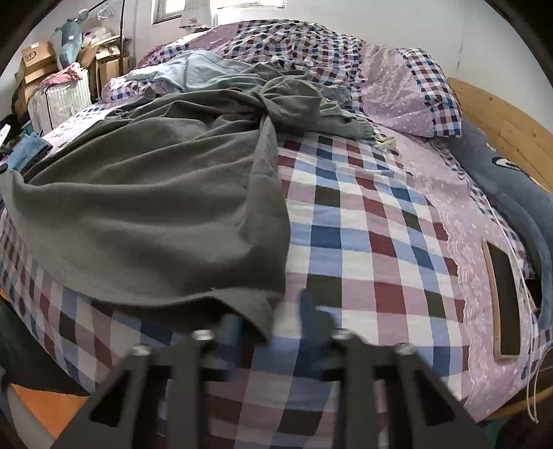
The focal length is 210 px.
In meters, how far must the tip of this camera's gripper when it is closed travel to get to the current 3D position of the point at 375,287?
0.072

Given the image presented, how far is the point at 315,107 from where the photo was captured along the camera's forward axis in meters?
0.256

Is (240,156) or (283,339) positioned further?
(240,156)

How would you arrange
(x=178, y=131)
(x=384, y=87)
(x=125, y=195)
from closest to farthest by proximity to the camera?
(x=125, y=195) → (x=178, y=131) → (x=384, y=87)

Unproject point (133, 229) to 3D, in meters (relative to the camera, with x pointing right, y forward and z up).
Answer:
(-0.106, 0.136, 0.007)

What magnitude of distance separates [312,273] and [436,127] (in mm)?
720

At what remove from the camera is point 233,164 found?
0.621 ft

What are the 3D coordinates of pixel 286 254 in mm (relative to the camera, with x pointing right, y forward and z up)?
(8, 133, -9)

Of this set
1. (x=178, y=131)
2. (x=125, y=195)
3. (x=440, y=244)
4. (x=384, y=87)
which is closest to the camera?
(x=125, y=195)

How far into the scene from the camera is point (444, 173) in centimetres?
36.3

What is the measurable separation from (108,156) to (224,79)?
368 mm

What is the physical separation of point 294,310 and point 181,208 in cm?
11.4

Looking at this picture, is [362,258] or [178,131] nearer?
[362,258]

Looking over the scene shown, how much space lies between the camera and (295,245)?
162 mm

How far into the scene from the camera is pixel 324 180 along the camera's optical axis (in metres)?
0.214

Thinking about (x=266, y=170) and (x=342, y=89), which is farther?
(x=342, y=89)

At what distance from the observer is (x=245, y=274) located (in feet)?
0.406

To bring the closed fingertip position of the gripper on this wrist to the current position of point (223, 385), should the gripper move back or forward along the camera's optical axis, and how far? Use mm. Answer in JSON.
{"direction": "back", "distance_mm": 26}

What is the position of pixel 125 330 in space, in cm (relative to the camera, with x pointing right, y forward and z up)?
(-9.9, 10.8, -6.1)

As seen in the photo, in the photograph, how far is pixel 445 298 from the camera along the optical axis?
13.4cm

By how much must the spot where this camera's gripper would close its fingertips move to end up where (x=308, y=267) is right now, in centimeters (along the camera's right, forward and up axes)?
(2.4, 2.0, 1.7)

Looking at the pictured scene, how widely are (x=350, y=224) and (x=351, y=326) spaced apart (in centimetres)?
9.0

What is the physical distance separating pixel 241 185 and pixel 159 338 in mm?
136

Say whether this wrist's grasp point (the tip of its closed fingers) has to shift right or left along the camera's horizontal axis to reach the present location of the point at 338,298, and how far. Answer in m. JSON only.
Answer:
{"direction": "right", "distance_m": 0.042}

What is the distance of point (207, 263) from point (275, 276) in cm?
4.2

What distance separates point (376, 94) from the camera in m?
0.540

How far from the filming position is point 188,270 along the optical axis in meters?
0.121
